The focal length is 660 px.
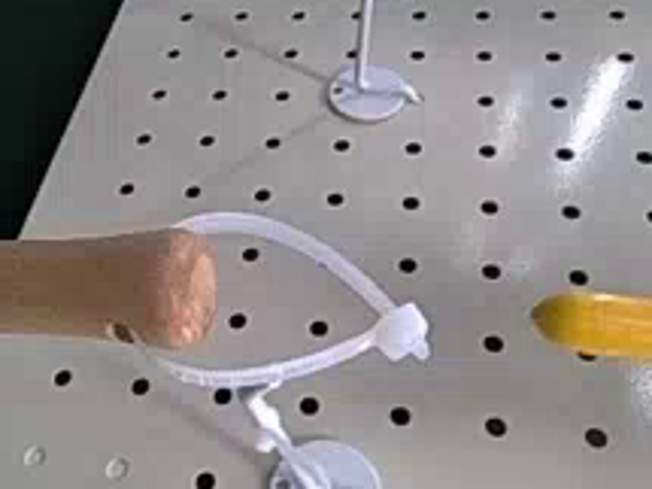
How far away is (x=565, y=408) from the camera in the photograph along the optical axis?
211 mm

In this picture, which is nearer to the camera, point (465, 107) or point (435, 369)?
point (435, 369)

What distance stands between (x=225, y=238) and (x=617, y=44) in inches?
7.61

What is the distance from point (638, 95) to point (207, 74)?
7.23 inches

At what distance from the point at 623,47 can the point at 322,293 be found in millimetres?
180

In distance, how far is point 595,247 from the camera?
0.25 meters

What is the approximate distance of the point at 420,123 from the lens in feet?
0.94

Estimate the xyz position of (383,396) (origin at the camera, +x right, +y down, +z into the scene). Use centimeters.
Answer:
(1.8, 4.9, 21.3)

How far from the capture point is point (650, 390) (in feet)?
0.70

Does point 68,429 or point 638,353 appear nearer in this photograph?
point 638,353

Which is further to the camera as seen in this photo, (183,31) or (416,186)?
(183,31)

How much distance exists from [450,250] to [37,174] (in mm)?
193

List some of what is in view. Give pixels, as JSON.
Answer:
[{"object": "white tie", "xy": [316, 247]}]

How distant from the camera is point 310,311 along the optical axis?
9.14 inches

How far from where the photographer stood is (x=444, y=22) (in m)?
0.32

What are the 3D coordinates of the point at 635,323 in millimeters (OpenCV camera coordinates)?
(55, 14, 125)

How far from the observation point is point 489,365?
0.22 metres

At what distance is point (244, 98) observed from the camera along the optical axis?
0.30 metres
